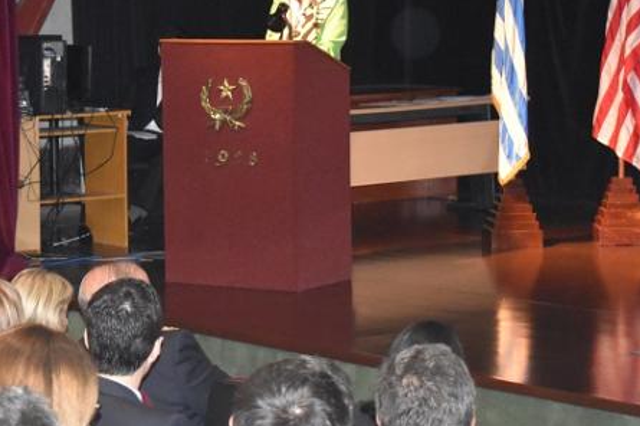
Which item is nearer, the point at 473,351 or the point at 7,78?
the point at 473,351

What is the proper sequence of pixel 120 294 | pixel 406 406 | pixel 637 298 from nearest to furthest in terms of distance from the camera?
pixel 406 406 → pixel 120 294 → pixel 637 298

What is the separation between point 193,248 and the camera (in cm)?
782

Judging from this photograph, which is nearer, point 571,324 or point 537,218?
point 571,324

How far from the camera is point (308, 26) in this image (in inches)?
317

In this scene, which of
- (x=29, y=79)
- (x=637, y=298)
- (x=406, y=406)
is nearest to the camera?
(x=406, y=406)

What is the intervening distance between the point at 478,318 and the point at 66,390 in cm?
411

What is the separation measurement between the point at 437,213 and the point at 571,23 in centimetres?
160

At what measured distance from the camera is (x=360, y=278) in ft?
26.7

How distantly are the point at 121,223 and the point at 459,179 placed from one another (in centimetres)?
266

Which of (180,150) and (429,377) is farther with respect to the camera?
(180,150)

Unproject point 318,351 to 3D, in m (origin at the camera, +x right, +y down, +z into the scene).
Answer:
(-0.01, 0.50, 6.35)

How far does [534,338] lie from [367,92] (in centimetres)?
416

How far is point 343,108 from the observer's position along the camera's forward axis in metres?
7.76

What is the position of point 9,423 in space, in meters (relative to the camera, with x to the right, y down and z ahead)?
(-0.41, 0.28, 2.27)

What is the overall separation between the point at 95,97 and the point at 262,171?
4.68 meters

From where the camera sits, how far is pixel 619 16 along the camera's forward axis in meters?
9.44

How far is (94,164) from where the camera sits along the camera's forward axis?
9621 millimetres

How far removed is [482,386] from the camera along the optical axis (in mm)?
5856

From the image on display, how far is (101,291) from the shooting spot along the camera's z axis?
3.96m

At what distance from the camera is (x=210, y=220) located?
25.4 ft

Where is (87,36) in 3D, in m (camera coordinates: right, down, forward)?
(-1.60, -1.21, 11.85)

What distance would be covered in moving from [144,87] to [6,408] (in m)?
8.29
